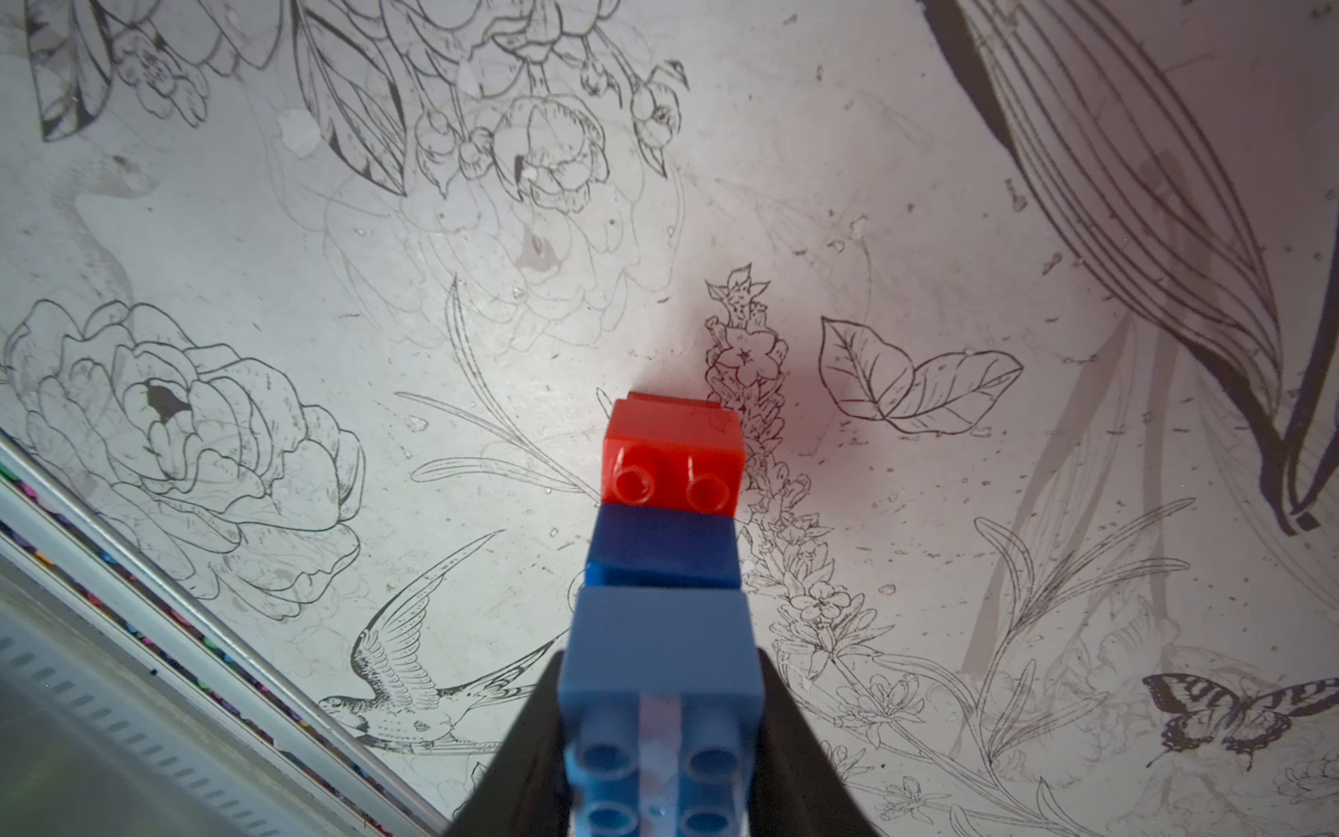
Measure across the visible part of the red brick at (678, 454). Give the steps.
Actual span ≈ 3.2 cm
Edges: (603, 445), (745, 462)
Span in pixels = sqrt((745 - 603)^2 + (462 - 445)^2) = 143 px
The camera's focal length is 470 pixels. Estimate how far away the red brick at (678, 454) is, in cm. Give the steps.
Distance from the camera = focal length * actual span / span in pixels = 470 * 3.2 / 143 = 10.5 cm
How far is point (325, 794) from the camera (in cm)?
28.4
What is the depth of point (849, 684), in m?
0.217
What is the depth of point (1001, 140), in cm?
12.5
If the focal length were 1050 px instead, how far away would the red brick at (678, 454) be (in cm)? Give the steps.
Distance from the camera = focal length * actual span / span in pixels = 1050 * 3.2 / 143 = 23.5 cm
